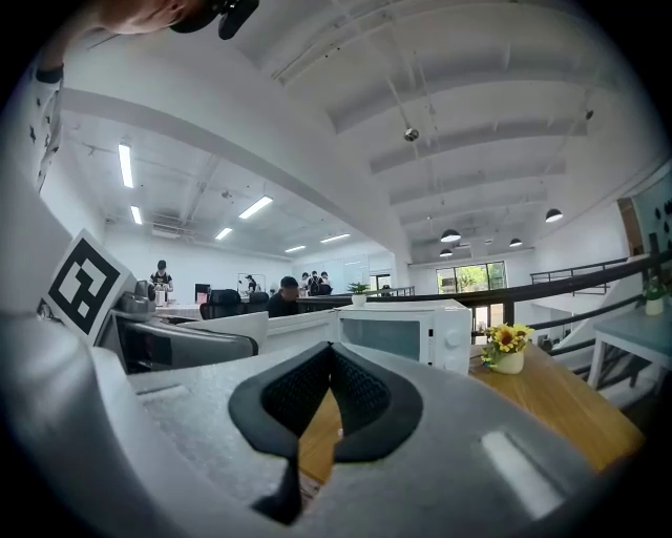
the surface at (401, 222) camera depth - 5.02 m
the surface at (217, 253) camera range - 4.98 m
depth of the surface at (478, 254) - 4.53 m
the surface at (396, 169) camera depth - 3.22 m
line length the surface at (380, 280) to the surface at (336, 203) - 3.88 m
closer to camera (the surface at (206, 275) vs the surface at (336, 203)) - The surface at (336, 203)
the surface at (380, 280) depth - 5.34 m
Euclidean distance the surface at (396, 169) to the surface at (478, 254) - 4.38 m
